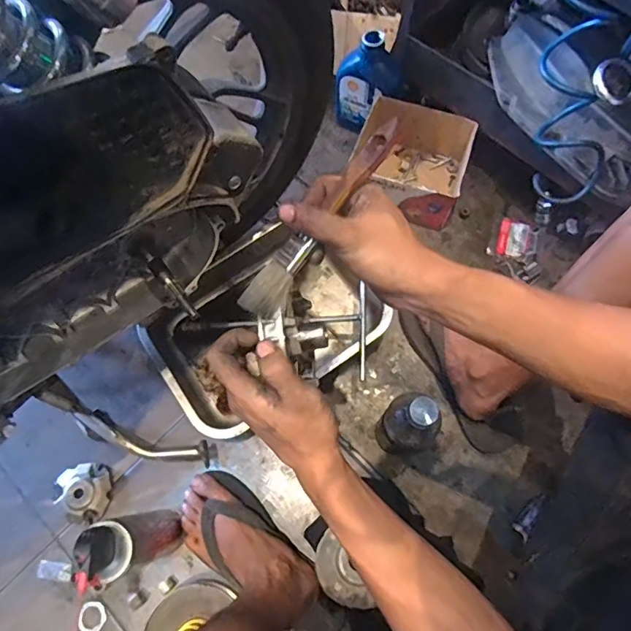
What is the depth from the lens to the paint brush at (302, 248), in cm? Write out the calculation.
Edge pixels: (398, 126), (250, 313)
True size across the view ~ 18.8 cm
Size in pixels = sqrt((398 - 250)**2 + (313 - 126)**2) = 238 px
Focal length ~ 470 px
Depth = focal length * true size / size in pixels = 470 * 18.8 / 238 = 37.1 cm
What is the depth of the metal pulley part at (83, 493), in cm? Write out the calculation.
Edge pixels: (53, 486), (114, 486)
True size across the view ~ 9.3 cm
Size in pixels = 114 - 53 = 61 px
Depth = focal length * true size / size in pixels = 470 * 9.3 / 61 = 71.7 cm
